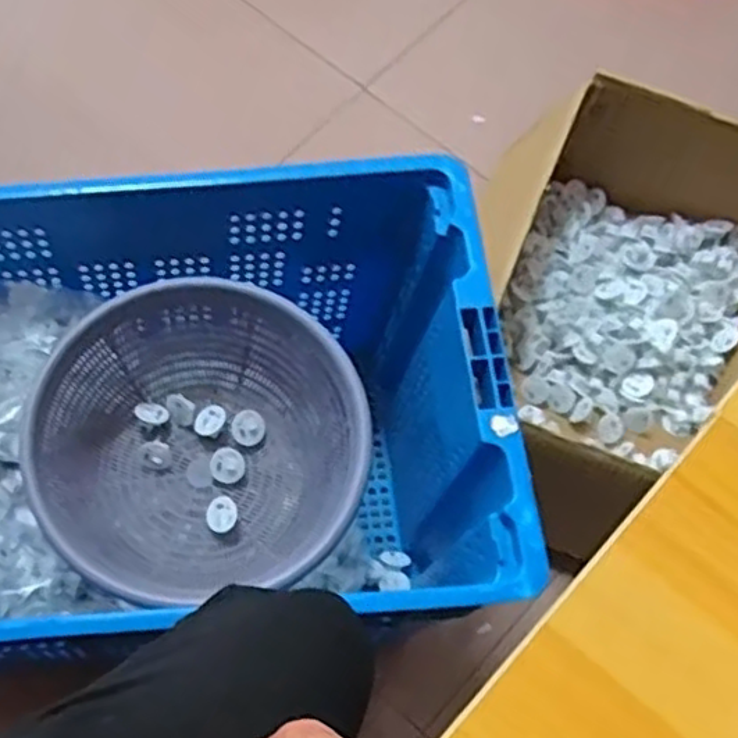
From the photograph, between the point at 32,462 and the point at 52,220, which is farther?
the point at 52,220

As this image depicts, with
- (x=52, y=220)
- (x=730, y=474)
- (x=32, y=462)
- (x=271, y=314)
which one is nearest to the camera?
(x=730, y=474)

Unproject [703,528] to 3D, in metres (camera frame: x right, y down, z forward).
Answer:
(0.151, 0.077, 0.407)

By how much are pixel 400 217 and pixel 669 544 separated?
1.624 feet

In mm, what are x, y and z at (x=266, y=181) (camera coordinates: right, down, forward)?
(-97, -158, 771)

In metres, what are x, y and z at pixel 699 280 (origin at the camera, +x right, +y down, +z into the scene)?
(0.374, -0.090, 1.088)

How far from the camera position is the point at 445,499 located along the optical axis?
773 millimetres

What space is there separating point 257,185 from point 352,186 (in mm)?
86

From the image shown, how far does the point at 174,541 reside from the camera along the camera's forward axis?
30.26 inches

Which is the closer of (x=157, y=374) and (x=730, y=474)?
(x=730, y=474)

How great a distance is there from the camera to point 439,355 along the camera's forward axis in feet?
2.604

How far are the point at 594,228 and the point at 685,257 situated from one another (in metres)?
0.111

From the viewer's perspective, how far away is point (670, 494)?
0.412 m

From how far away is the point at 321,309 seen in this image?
37.12 inches

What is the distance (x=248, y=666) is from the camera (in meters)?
0.501

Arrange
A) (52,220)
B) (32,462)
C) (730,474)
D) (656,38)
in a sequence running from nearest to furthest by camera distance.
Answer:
(730,474)
(32,462)
(52,220)
(656,38)

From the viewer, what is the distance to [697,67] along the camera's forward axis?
1.343 meters

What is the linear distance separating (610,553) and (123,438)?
521 millimetres

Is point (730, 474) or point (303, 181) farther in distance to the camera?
point (303, 181)

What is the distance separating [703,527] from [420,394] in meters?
0.452

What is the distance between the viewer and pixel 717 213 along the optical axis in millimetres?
1146

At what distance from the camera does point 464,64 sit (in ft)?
4.185

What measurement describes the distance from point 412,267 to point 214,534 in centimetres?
31.7
